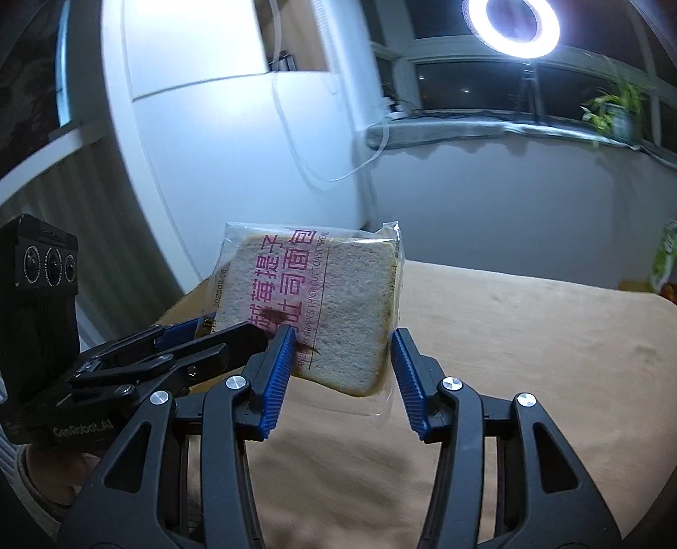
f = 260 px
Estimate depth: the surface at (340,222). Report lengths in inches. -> 30.3 in
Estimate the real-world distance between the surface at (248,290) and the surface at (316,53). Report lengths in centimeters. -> 82.8 cm
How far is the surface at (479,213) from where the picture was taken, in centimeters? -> 67.8 cm
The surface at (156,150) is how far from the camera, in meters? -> 0.289 m
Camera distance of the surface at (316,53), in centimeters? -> 58.9 cm
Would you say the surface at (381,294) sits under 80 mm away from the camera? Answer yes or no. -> No
